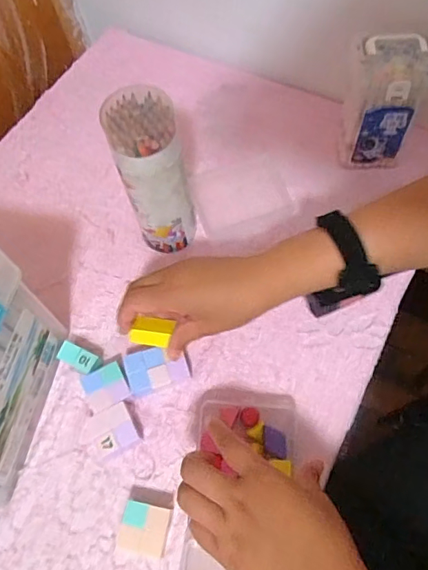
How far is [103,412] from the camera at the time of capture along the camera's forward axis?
46.6 centimetres

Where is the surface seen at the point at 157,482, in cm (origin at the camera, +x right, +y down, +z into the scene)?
(-5.4, 18.9, 45.0)

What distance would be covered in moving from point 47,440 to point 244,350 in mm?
217

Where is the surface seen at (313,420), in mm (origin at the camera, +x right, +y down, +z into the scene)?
(99, 135, 462)

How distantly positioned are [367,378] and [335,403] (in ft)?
0.141

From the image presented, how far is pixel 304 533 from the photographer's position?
305mm

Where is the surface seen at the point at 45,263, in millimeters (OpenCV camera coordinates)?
(-202, -26, 573)

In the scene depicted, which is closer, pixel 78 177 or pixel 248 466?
pixel 248 466

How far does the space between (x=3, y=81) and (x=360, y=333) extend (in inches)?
25.99

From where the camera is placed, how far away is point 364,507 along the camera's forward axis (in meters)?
0.461

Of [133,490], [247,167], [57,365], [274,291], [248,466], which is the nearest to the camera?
[248,466]

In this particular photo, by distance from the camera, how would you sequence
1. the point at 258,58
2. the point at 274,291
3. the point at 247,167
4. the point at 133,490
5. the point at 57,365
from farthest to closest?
1. the point at 258,58
2. the point at 247,167
3. the point at 57,365
4. the point at 133,490
5. the point at 274,291

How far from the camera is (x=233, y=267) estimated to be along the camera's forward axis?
0.406m

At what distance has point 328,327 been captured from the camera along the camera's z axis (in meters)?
0.506

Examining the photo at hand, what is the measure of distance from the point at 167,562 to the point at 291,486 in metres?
0.168

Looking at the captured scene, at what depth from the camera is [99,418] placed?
0.463m

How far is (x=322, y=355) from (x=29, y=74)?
66.2 cm

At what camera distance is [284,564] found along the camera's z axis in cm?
29.8

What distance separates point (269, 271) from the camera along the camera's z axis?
399 millimetres

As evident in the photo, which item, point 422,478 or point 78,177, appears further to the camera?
point 78,177

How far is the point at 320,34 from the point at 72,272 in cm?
44.4

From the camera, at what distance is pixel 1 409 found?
0.407 m
